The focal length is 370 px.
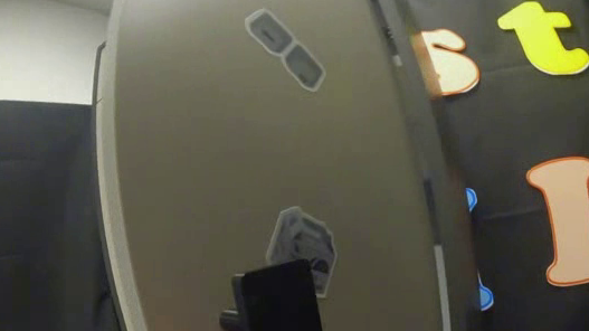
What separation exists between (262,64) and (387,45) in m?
0.194

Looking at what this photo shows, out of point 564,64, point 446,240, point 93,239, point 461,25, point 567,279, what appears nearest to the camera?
point 446,240

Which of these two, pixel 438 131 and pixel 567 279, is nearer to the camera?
pixel 438 131

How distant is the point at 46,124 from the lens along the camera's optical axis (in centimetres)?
123.7

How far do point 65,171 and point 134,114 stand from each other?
54.27 inches

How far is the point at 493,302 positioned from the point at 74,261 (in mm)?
1317

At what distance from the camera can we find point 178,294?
0.100 m

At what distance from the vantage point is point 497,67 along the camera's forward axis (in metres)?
0.767

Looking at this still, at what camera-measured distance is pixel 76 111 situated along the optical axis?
4.443 feet

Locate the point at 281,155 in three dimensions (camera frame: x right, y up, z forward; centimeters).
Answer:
(-0.6, 0.5, 15.7)

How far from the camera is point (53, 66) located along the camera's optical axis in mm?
1627

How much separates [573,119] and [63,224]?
1597 mm

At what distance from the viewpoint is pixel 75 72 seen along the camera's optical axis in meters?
1.707

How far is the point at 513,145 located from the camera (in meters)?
0.710

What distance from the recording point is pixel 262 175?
145 millimetres

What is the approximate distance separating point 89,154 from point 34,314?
723 millimetres

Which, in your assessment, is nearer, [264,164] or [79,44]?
[264,164]

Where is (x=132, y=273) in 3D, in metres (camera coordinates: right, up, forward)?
(-0.047, -0.032, 0.091)

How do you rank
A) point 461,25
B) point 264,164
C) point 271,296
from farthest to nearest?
1. point 461,25
2. point 264,164
3. point 271,296

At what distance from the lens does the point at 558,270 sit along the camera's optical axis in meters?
0.598

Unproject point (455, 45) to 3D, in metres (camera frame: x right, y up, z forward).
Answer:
(0.394, 0.380, 0.823)

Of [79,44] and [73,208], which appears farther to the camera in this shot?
[79,44]

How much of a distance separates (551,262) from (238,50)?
30.98 inches
